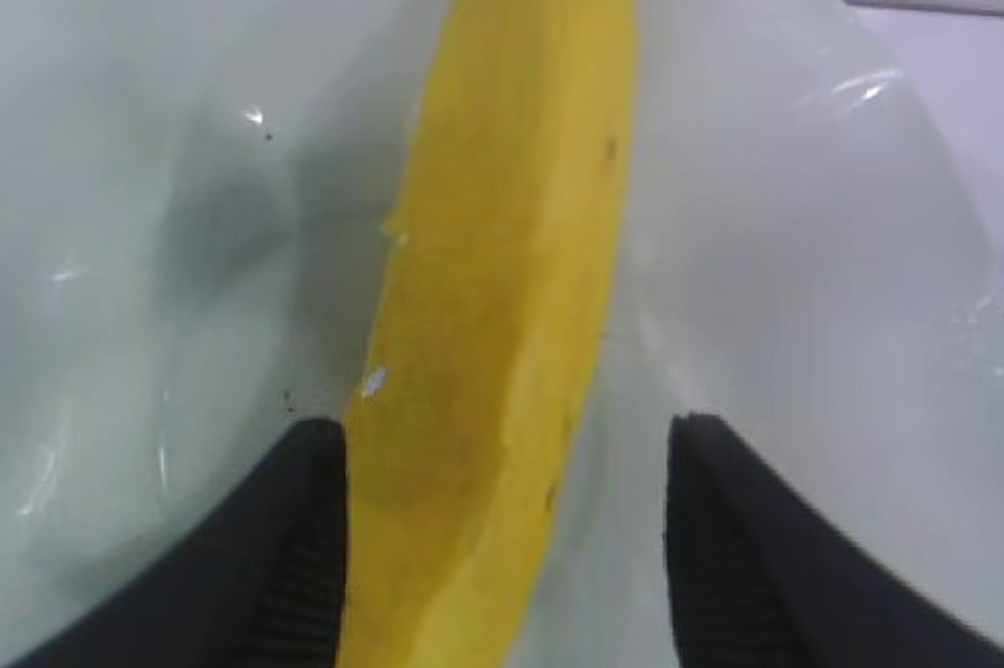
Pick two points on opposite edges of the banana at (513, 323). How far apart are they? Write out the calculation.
Real span ≈ 3.7 cm
Endpoints: (382, 294), (598, 342)
Span in pixels = sqrt((598 - 382)^2 + (342 - 294)^2) = 221 px
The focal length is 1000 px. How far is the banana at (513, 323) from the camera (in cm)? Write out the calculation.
Depth = focal length * real span / span in pixels = 1000 * 3.7 / 221 = 16.7 cm
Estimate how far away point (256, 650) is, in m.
0.081
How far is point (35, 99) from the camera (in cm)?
15.3
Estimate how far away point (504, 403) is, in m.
0.153
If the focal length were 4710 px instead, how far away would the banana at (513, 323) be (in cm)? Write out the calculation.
Depth = focal length * real span / span in pixels = 4710 * 3.7 / 221 = 78.9 cm
